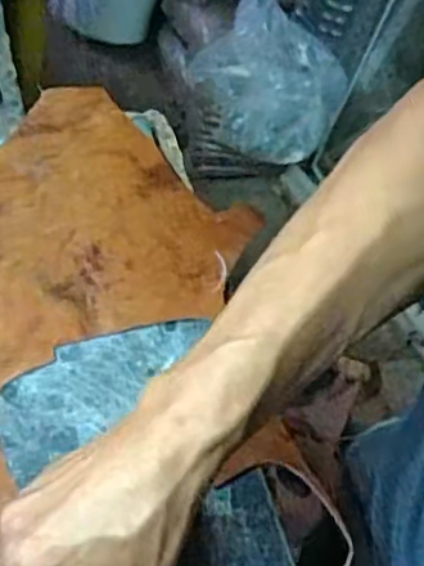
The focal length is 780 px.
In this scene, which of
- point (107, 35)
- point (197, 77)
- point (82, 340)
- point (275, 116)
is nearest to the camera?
point (82, 340)

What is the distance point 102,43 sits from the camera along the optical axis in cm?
224.8

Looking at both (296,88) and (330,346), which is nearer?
(330,346)

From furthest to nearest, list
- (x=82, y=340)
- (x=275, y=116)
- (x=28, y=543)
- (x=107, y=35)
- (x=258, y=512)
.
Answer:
(x=107, y=35) → (x=275, y=116) → (x=82, y=340) → (x=258, y=512) → (x=28, y=543)

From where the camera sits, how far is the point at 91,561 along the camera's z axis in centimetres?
33.2

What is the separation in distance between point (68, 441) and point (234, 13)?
1657 mm

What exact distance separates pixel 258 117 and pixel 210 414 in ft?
4.737

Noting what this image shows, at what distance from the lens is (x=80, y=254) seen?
0.531m

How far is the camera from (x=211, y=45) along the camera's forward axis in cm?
191.9

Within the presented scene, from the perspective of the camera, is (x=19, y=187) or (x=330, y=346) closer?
(x=330, y=346)

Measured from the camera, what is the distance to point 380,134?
0.386 metres

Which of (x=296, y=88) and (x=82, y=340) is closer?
(x=82, y=340)

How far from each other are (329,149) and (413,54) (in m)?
0.308

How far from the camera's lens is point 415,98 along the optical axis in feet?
1.270

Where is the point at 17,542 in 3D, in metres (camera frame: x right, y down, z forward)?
(-0.084, 0.110, 0.339)

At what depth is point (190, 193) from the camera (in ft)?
1.881

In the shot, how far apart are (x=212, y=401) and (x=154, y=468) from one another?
0.125 ft

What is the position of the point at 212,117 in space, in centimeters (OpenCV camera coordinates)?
(0.2, -37.6, 174.5)

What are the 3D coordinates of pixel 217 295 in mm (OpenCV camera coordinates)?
(3, 8, 522)

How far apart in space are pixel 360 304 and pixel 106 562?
0.161 m

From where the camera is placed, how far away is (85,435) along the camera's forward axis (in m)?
0.458

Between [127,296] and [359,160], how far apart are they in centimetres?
19.6

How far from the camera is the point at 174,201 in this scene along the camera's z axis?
22.38 inches
